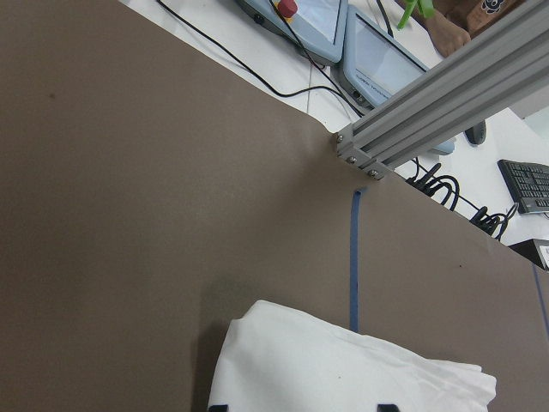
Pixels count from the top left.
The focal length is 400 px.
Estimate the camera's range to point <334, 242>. 370 millimeters.
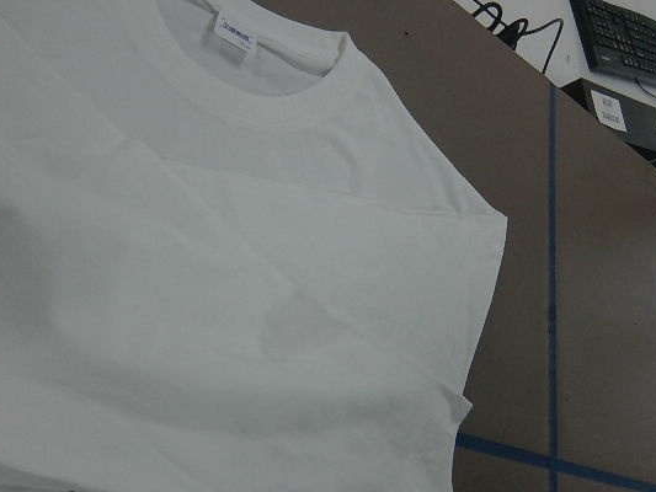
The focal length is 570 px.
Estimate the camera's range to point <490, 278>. 459 millimeters.
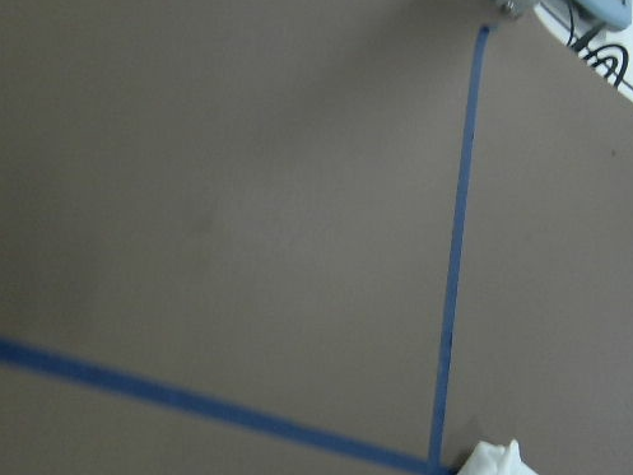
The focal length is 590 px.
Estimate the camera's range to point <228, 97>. 318 millimeters.
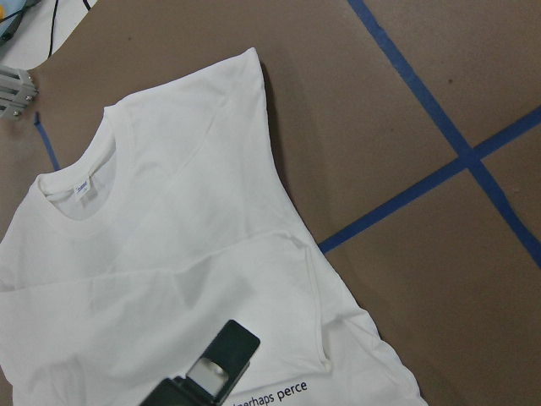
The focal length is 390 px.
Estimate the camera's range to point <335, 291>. 324 millimeters.
